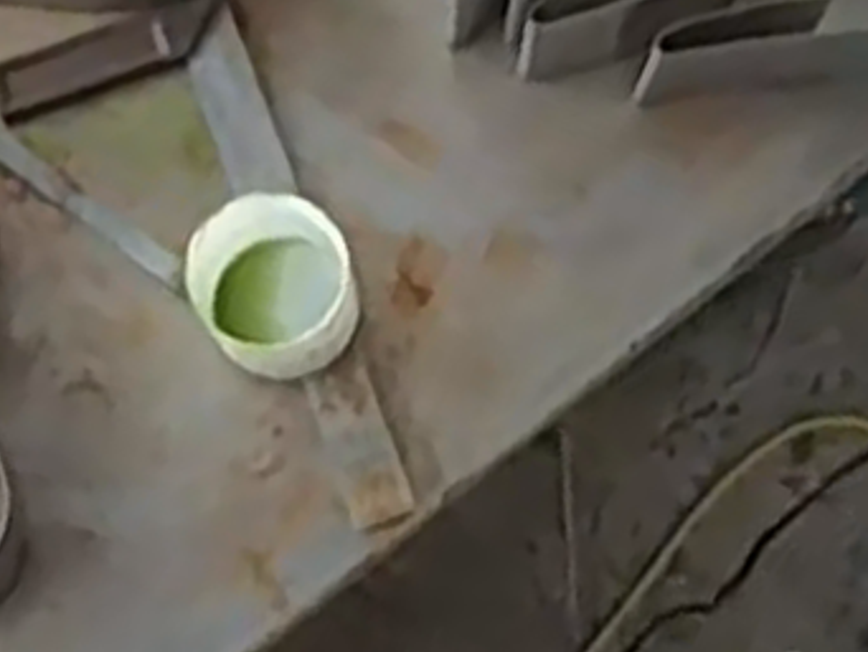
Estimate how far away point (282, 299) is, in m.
0.714
